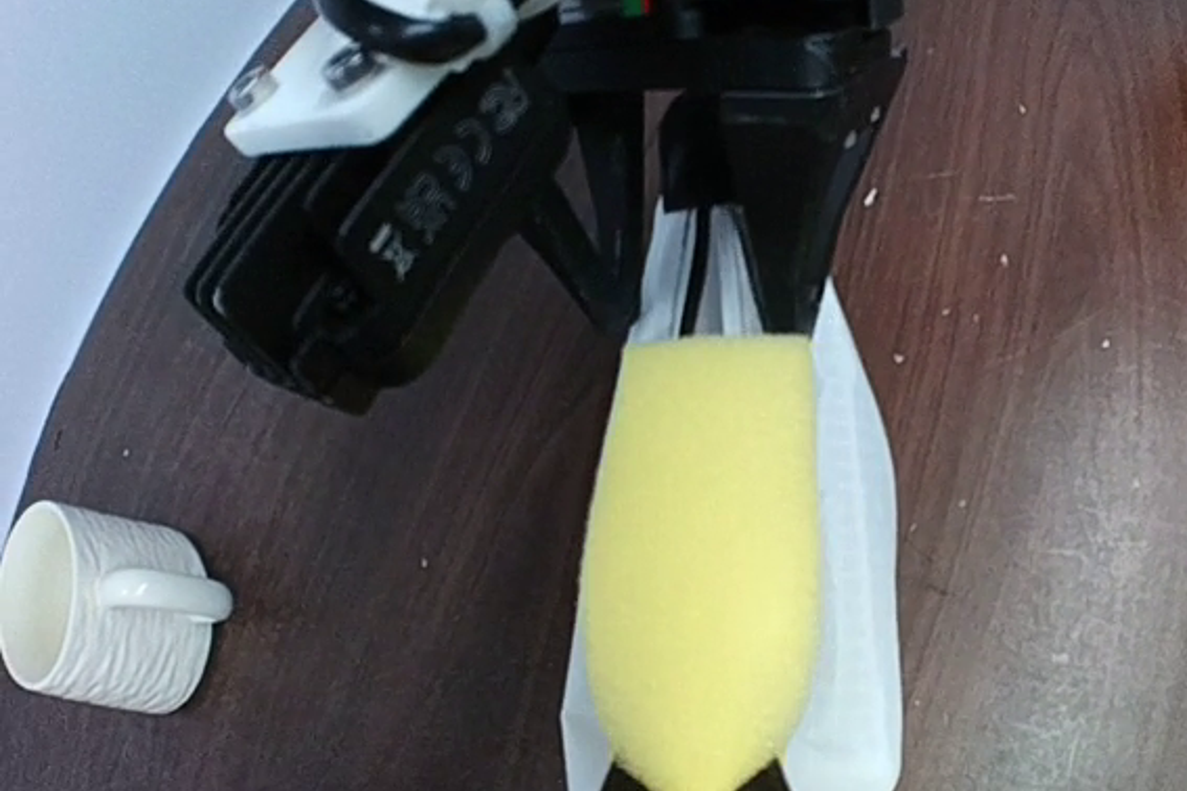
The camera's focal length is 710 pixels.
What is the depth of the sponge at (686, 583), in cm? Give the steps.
Real size ~ 3.0 cm
Edges: (583, 583), (819, 583)
Size in the image = 819 - 583 = 236 px
Distance from the camera = focal length * real size / size in the image = 710 * 3.0 / 236 = 9.0 cm
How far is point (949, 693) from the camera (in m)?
0.21
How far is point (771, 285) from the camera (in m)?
0.15
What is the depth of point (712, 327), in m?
0.19
